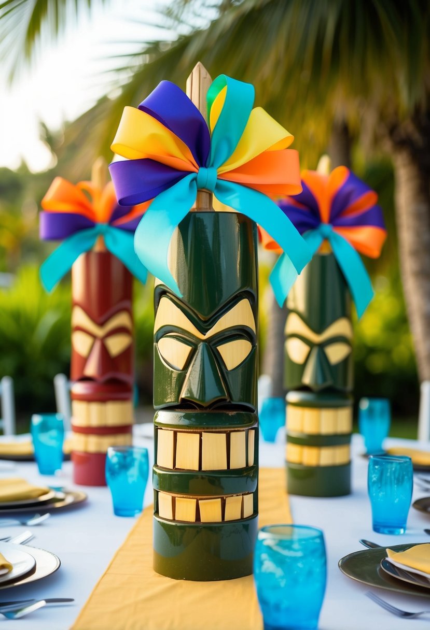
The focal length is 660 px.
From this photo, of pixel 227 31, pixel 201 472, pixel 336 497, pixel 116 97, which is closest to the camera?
pixel 201 472

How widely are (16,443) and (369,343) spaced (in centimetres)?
667

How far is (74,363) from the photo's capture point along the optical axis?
5.75 ft

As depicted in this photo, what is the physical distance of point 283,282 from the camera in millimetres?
1320

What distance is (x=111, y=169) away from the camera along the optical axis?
106 cm

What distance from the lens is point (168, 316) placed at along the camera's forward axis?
1.08 metres

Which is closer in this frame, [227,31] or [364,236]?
[364,236]

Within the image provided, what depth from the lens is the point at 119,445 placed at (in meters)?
1.70

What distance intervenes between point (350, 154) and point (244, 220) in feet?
13.9

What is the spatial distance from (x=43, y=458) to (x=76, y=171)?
11.2ft

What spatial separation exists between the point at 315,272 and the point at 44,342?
5.57 metres

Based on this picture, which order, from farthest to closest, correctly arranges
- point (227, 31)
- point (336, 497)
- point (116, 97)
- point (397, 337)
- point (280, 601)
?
point (397, 337), point (116, 97), point (227, 31), point (336, 497), point (280, 601)

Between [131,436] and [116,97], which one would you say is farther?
[116,97]

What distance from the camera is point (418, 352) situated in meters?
4.50

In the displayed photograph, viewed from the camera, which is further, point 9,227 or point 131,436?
point 9,227

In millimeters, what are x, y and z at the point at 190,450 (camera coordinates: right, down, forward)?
(-39, 214, 1035)

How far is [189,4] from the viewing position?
393 cm

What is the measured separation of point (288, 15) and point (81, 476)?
9.12ft

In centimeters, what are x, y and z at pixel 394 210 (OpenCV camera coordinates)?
(192, -112, 707)

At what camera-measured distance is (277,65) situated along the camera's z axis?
3721 mm

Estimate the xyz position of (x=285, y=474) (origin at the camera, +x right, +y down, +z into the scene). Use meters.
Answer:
(0.18, 0.41, 1.69)

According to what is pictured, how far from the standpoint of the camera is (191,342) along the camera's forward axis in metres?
1.06

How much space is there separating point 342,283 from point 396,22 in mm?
2328
